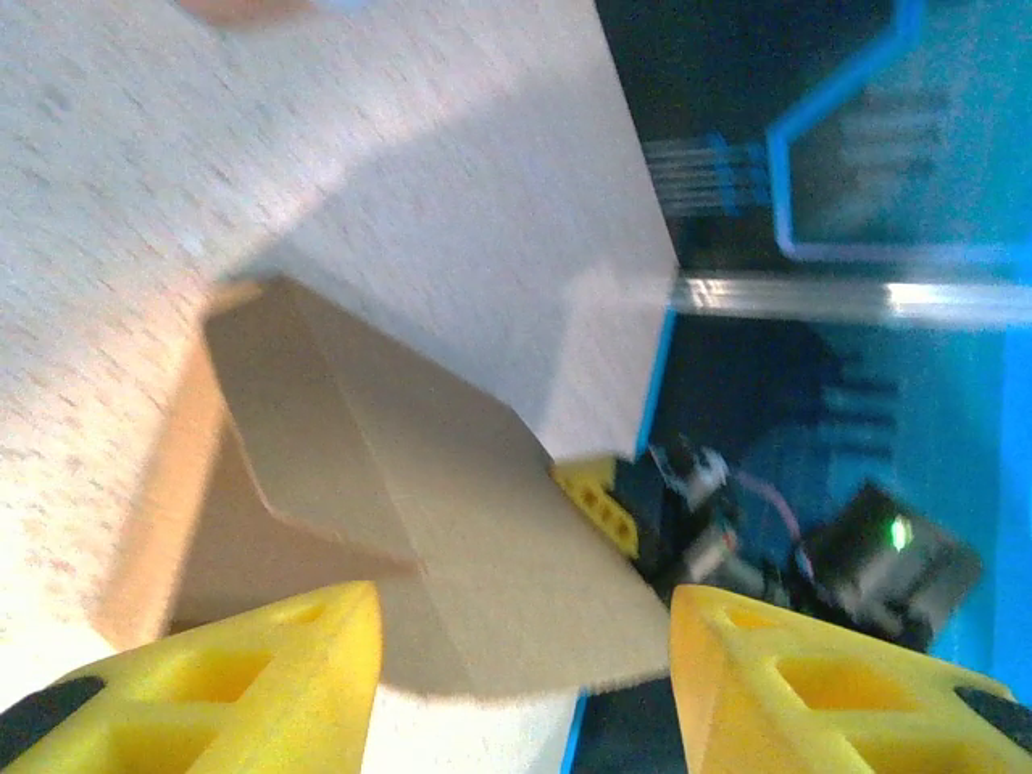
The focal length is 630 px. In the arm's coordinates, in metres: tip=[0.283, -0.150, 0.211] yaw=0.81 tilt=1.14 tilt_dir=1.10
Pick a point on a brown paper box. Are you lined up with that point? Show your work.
Brown paper box: at (360, 463)
Where the gripper would land if lowered vertically: left of the image
Offset right in the image ≈ 0.080 m
Offset up in the image ≈ -0.015 m
Image right, in the arm's axes = (cos(yaw), sin(yaw)) = (cos(0.81), sin(0.81)) = (0.689, 0.724)
Image up, in the arm's axes = (-sin(yaw), cos(yaw)) = (-0.724, 0.689)
Move = offset right × image right + offset up × image up = 0.080 × (0.689, 0.724) + (-0.015) × (-0.724, 0.689) = (0.066, 0.048) m
Target = tip + move = (0.283, -0.150) + (0.066, 0.048) = (0.349, -0.102) m
Distance to move = √(0.066² + 0.048²) = 0.082 m
Lined up (within 0.02 m)? 0.082 ≥ 0.02, so no
